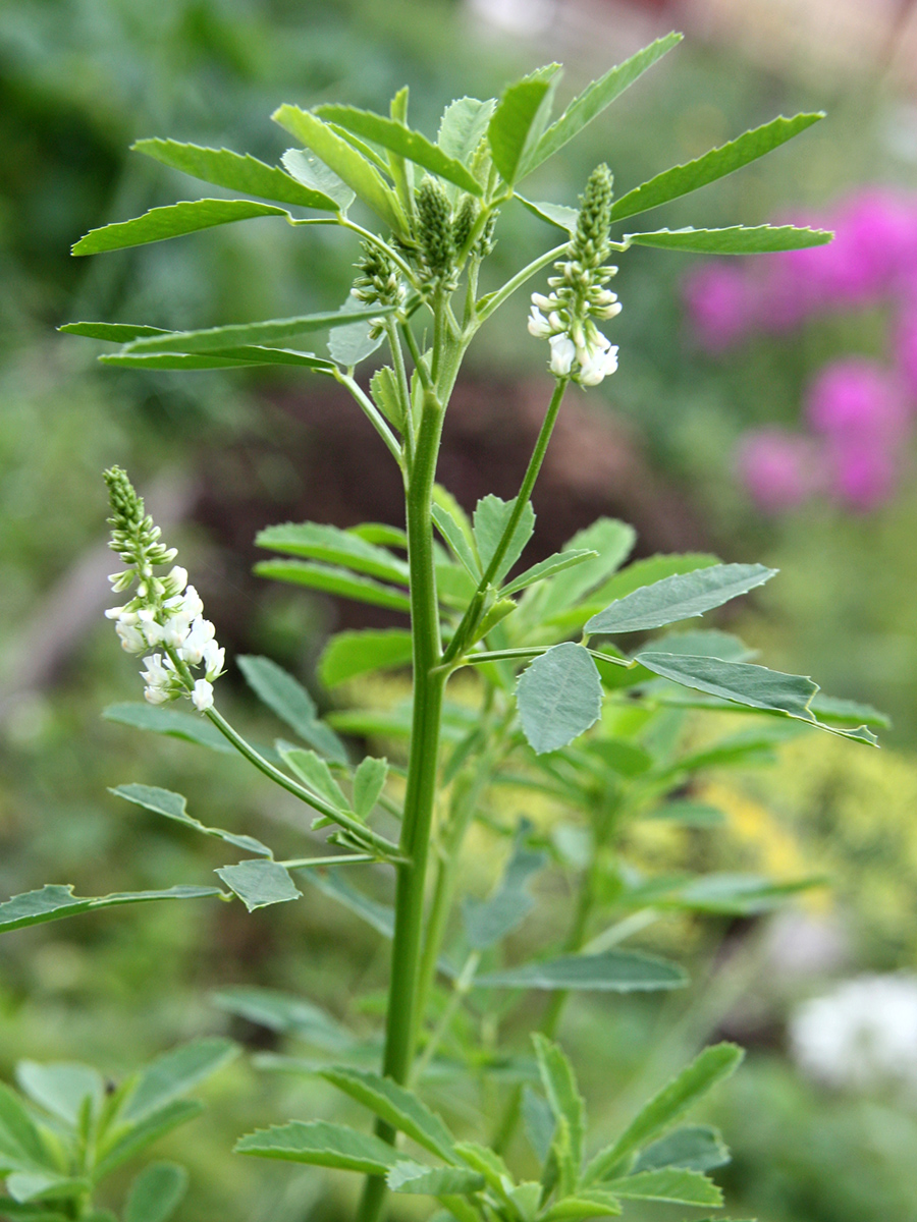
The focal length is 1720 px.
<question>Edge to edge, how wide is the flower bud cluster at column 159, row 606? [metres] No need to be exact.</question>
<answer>Somewhere near 0.01m.</answer>
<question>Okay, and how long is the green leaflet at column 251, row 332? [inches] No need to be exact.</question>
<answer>My estimate is 1in.</answer>
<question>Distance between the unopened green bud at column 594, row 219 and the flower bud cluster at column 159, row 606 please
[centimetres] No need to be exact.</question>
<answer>7cm</answer>
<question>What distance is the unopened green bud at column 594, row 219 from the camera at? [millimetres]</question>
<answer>Roughly 205mm.</answer>
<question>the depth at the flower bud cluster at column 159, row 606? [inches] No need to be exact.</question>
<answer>I'd say 8in.</answer>
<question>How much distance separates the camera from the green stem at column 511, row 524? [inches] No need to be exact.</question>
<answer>Close to 9in.</answer>
